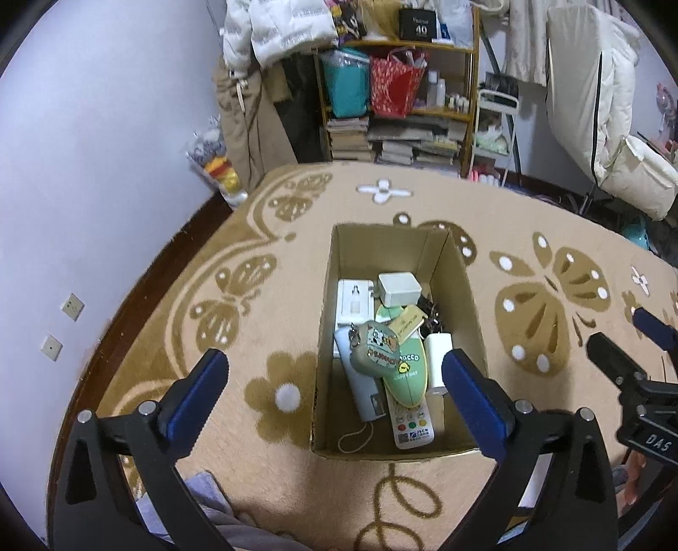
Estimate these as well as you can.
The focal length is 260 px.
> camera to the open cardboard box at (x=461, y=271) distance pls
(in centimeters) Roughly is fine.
26 centimeters.
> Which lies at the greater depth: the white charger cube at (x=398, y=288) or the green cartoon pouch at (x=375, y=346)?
The white charger cube.
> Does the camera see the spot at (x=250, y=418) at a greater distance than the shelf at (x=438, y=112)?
No.
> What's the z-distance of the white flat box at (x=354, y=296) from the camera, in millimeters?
347 millimeters.
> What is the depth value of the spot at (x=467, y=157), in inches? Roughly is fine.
40 inches.
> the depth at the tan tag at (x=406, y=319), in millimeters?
303 millimeters.
